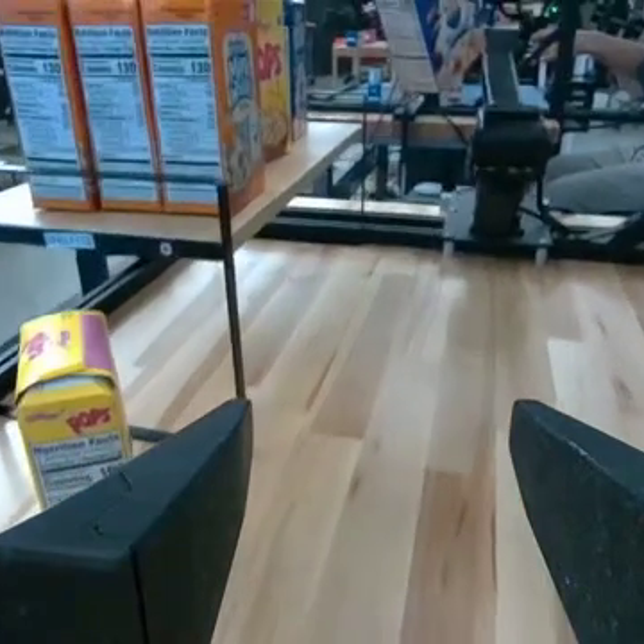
What horizontal-and-vertical displacement aligns the gripper with the orange box at column 36, row 43? A rough figure will do.
The planar move that aligns the end effector with the orange box at column 36, row 43 is 176 millimeters to the left and 94 millimeters up.

Report fingertip-to-yellow box at column 68, row 396 range. A rough figure will do.
Straight-line range from the fingertips to the yellow box at column 68, row 396: 173 millimeters.

How deep is the orange box at column 36, row 43 relative to the fingertips, in the gripper's pointing direction? A rough figure will do.
In the pointing direction, the distance still to close between the jaws and the orange box at column 36, row 43 is 253 millimeters.

